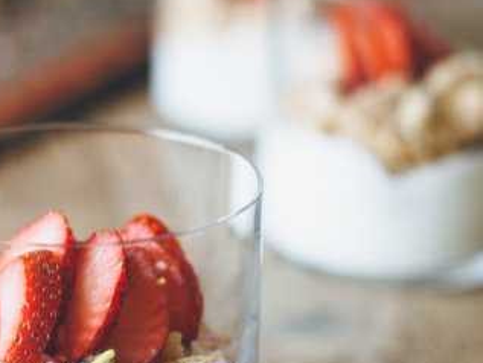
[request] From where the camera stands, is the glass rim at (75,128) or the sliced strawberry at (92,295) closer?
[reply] the sliced strawberry
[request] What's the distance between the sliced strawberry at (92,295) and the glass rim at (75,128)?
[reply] 72 mm
